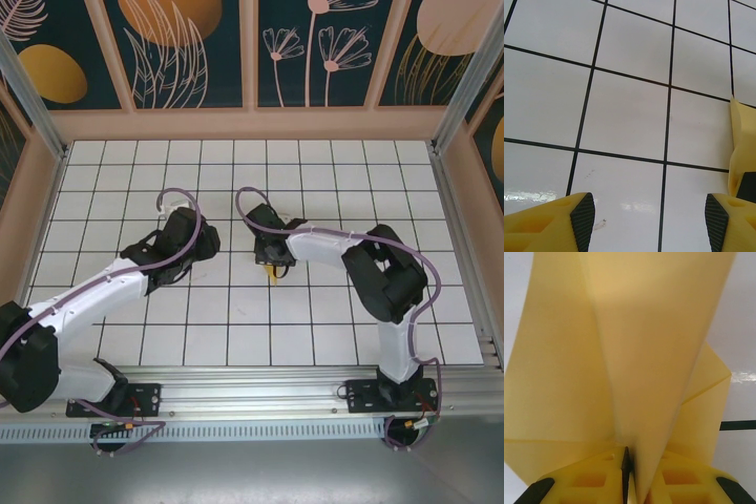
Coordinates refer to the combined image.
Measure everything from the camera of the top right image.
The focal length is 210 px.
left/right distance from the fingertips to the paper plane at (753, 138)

Right 5.7 in

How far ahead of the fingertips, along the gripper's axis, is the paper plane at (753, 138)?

7.2 in

